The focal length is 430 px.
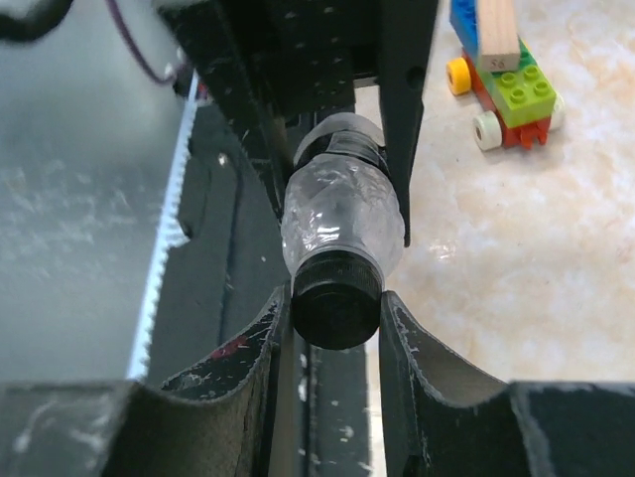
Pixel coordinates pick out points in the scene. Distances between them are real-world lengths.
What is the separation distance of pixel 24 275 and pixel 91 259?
0.065 meters

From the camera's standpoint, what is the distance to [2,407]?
0.115 feet

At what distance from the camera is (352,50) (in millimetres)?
181

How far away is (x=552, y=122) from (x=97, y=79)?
469 mm

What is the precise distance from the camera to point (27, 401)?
3.5cm

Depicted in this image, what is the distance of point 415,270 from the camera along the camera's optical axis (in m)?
0.289

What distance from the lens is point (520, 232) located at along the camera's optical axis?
0.281m

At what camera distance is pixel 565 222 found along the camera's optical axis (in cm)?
27.4

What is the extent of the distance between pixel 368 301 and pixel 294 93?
11.8 centimetres

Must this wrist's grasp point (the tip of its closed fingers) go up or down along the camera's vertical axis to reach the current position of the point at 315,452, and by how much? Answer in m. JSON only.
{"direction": "down", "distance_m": 0.110}

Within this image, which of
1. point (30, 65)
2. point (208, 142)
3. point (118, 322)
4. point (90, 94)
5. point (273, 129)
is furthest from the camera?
point (30, 65)

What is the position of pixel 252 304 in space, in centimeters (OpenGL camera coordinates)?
(-4.6, -4.7, -31.0)

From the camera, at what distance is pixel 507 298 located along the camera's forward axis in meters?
0.262

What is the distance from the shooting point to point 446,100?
13.90 inches

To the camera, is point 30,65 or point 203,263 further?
point 30,65

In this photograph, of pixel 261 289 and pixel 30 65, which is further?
pixel 30 65

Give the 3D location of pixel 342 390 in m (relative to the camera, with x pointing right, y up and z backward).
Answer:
(0.017, -0.099, -0.279)

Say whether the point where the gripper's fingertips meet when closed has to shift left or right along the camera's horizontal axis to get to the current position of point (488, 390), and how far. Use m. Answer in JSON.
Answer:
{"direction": "right", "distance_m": 0.020}

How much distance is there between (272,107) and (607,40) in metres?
0.316

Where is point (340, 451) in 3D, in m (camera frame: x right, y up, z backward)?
(0.015, -0.131, -0.262)

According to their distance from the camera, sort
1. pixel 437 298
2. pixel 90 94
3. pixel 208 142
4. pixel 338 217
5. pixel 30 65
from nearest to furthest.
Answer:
pixel 338 217
pixel 437 298
pixel 208 142
pixel 90 94
pixel 30 65

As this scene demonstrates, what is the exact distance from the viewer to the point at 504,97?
0.279 metres

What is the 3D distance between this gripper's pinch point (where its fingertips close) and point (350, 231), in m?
0.024

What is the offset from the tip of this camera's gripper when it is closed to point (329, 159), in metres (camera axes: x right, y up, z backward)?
(-0.003, 0.054, -0.026)

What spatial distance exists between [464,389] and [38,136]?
20.88 inches

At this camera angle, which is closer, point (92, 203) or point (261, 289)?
point (261, 289)

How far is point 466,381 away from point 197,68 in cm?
13.9
